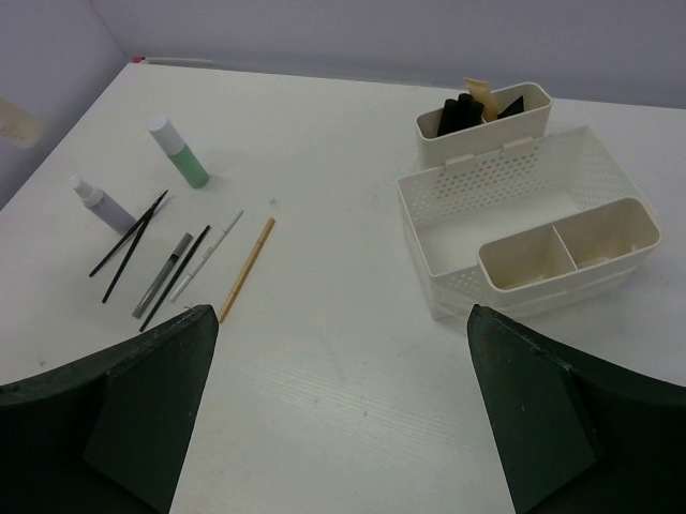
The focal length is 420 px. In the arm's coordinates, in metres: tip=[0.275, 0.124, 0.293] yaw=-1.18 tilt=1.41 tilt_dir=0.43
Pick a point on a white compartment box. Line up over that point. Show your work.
White compartment box: at (547, 251)
Where the gripper would land: (407, 438)
Error right in the picture: about 0.134 m
Error up in the picture: about 0.130 m
Picture right, in the arm's axes = (cos(yaw), sin(yaw)) = (cos(-1.18), sin(-1.18)) = (0.381, -0.925)
Picture up, in the arm's axes = (-sin(yaw), cos(yaw)) = (0.925, 0.381)
Move = error right * picture right + error up * picture up = 0.134 * (0.381, -0.925) + 0.130 * (0.925, 0.381) = (0.171, -0.074) m
Goal = tip + move = (0.275, 0.124) + (0.171, -0.074) = (0.446, 0.050) m
Length of the move = sqrt(0.171^2 + (-0.074)^2) = 0.186 m
Lined up before the move (within 0.02 m)? 0.186 >= 0.02, so no
